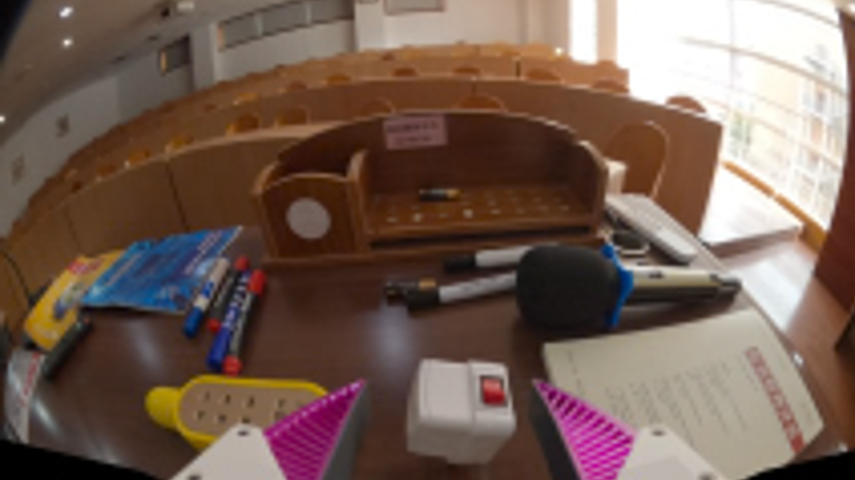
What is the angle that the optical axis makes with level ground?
Roughly 31 degrees.
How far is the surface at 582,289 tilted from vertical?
Roughly 30 degrees.
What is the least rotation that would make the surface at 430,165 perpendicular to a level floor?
Roughly 3 degrees.
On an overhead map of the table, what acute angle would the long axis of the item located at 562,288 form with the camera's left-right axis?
Roughly 7 degrees.
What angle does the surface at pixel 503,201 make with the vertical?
Roughly 86 degrees.
